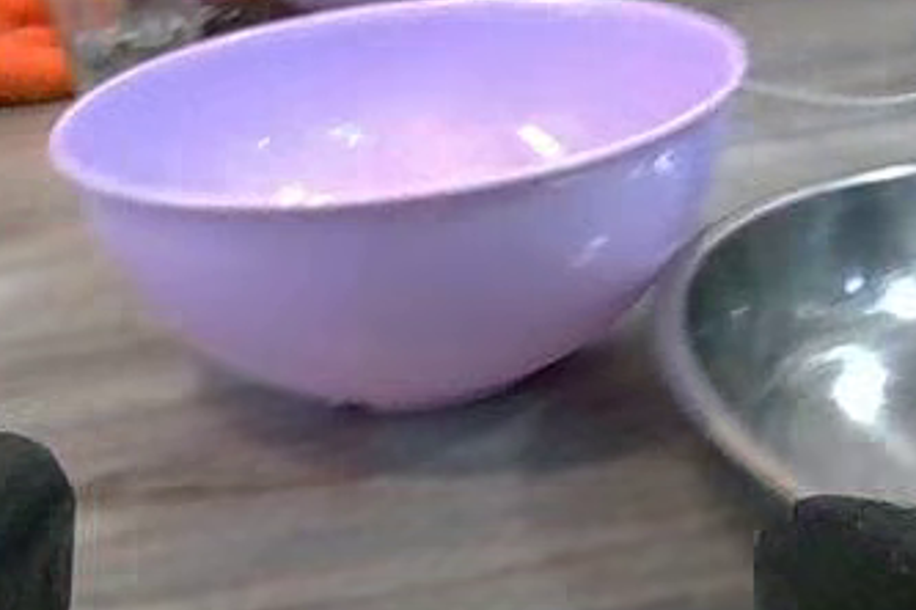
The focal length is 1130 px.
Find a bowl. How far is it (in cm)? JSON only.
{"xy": [391, 207], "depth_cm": 17.7}
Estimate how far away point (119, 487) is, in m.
0.23
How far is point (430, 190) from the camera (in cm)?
17.6
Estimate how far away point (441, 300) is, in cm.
19.4
